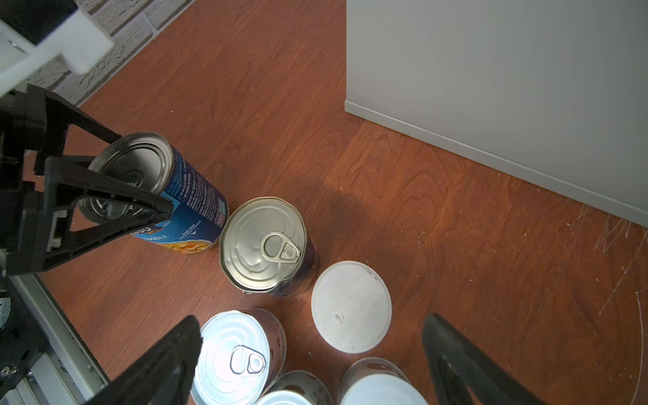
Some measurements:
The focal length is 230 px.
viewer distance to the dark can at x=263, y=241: 185 mm
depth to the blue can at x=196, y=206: 229 mm
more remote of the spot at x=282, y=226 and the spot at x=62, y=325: the spot at x=62, y=325
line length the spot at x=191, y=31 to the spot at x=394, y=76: 481 mm
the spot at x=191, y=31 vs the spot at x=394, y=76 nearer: the spot at x=394, y=76
